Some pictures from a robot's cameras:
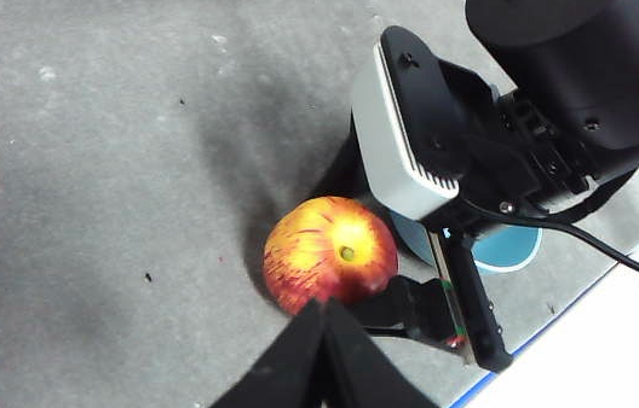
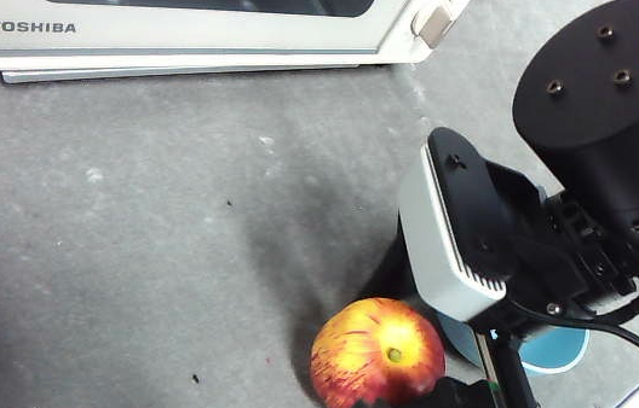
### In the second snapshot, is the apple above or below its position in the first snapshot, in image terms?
below

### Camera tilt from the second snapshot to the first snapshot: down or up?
down

